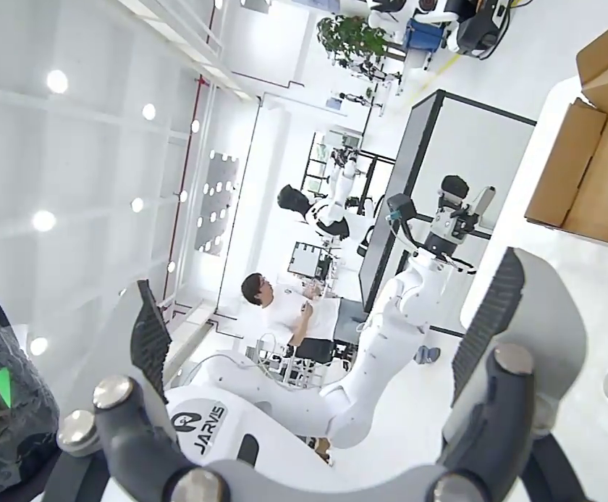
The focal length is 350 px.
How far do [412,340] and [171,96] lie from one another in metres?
5.787

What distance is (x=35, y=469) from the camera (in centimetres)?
35.9

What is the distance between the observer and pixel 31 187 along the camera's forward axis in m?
3.544

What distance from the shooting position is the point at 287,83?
615.5 centimetres

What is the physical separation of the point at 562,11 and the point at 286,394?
2849 mm

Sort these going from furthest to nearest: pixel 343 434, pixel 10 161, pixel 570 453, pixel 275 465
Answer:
pixel 10 161 → pixel 343 434 → pixel 570 453 → pixel 275 465

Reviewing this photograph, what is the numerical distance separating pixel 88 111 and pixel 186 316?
3.790 metres

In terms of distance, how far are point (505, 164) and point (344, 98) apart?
5062 mm

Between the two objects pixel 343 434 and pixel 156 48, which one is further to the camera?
pixel 156 48

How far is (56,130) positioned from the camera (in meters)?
3.675

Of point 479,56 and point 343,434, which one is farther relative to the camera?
point 479,56

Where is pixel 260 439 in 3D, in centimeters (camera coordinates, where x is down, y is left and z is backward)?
(22.1, 5.4, -39.5)

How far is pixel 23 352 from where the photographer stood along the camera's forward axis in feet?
1.362

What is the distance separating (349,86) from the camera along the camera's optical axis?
603.3 centimetres

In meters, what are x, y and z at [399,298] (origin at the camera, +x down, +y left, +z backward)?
(0.098, -0.176, -0.658)

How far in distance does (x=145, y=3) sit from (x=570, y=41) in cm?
395.0

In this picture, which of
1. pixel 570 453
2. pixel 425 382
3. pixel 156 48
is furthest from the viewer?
pixel 156 48

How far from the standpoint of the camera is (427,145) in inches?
40.80

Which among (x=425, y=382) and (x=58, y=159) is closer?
(x=425, y=382)

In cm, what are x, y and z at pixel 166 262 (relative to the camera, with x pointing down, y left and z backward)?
(25.3, 248.3, -635.0)

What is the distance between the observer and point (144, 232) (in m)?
5.460

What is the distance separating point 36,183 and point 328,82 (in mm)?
4504

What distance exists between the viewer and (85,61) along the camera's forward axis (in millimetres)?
3844
